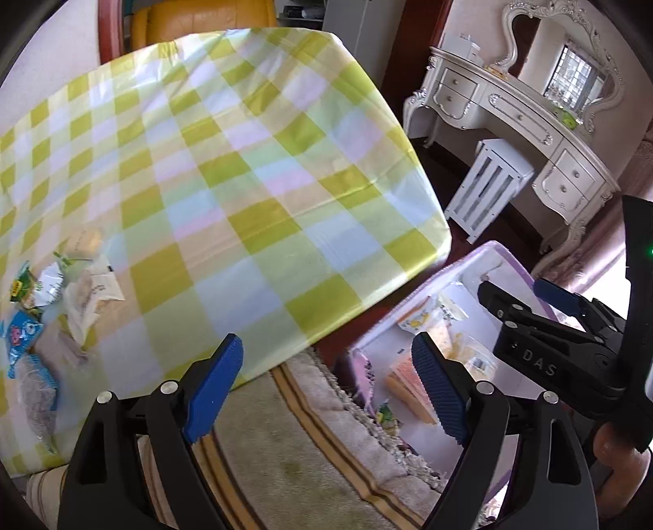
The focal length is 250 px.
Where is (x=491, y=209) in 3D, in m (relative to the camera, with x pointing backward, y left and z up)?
(-0.967, -0.763, 0.287)

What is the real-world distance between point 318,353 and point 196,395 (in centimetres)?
16.1

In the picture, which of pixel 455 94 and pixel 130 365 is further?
pixel 455 94

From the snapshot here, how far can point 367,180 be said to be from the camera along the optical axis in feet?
0.95

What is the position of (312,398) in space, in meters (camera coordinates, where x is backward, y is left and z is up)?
(-0.160, 0.011, -0.089)

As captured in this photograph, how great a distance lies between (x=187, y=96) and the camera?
321 mm

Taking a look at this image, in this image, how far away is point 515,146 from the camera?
39.38 inches

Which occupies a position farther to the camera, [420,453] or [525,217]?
[525,217]

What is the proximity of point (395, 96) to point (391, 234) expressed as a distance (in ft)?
4.96

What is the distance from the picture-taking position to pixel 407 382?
264 millimetres

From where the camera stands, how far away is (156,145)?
283 millimetres

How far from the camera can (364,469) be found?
4.35 inches

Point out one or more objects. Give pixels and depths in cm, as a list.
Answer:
- striped rug [286, 449]: 11.7 cm
- checked tablecloth [245, 163]: 27.9 cm

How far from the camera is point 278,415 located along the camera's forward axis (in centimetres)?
14.0

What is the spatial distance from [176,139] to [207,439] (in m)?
0.38

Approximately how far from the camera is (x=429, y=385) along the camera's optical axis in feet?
0.29

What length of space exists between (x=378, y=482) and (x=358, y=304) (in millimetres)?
139

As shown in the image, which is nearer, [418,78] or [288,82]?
[288,82]
